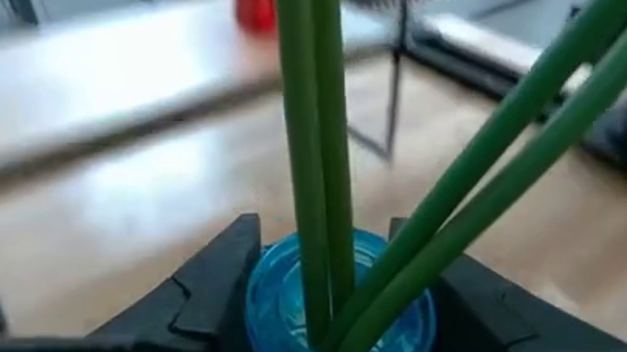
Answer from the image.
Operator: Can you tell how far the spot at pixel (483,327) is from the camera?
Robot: About 67 mm from the camera.
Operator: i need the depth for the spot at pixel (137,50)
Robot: Depth: 426 mm.
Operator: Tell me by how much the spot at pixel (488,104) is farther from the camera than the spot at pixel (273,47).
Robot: Close to 221 mm.
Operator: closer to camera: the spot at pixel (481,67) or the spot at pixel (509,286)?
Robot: The spot at pixel (509,286) sits closer.
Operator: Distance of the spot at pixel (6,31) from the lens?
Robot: The camera is 2608 mm from the spot at pixel (6,31).
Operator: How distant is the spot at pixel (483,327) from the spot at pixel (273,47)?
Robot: Straight line: 395 mm.
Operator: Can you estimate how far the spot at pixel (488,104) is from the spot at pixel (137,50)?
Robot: roughly 442 mm
